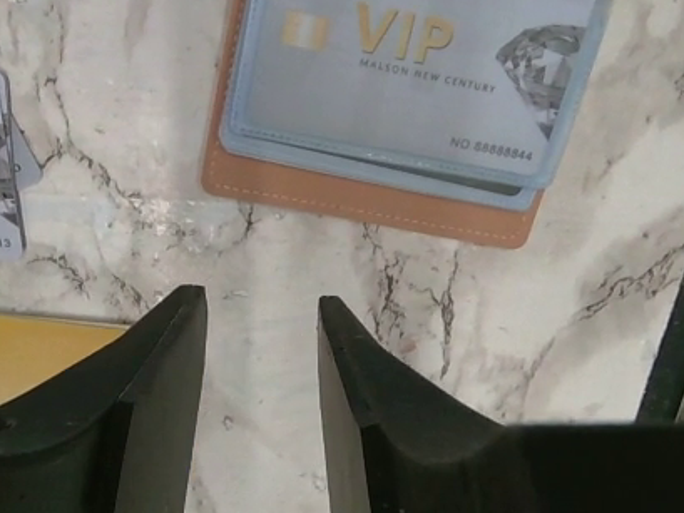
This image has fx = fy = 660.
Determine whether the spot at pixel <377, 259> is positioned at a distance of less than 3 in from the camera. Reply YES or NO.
NO.
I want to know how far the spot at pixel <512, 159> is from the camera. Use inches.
7.5 in.
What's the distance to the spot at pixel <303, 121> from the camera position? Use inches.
7.0 in.
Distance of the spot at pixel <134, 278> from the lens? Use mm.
205 mm.
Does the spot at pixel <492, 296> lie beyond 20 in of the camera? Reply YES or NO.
NO.
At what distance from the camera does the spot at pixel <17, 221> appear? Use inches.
7.5 in.
